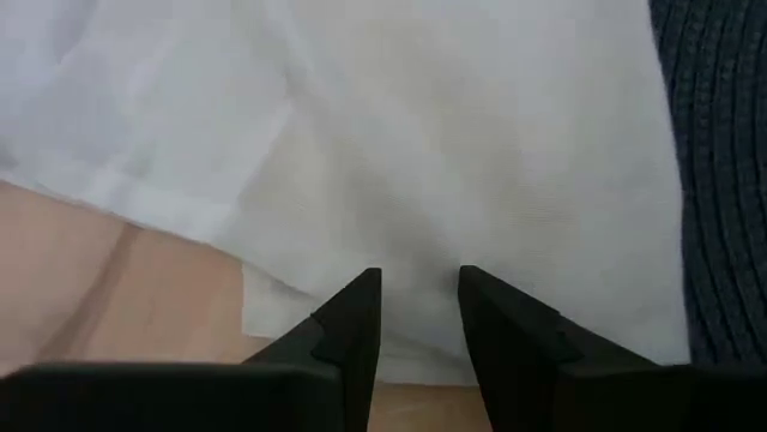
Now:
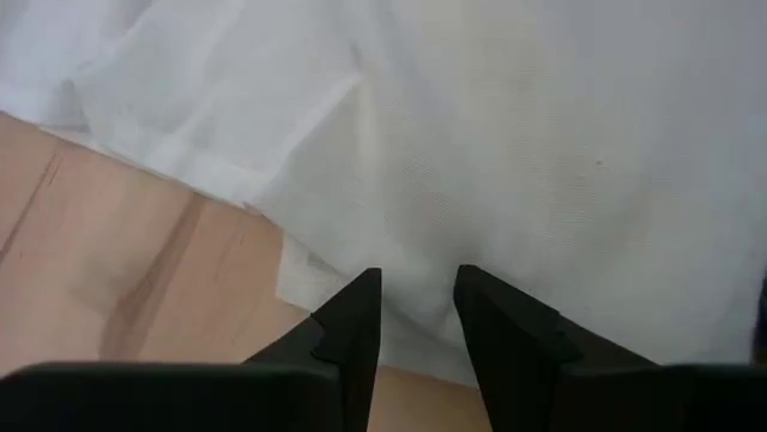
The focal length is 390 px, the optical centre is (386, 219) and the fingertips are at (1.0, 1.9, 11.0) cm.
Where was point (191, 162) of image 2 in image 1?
[128, 195]
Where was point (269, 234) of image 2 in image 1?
[216, 265]
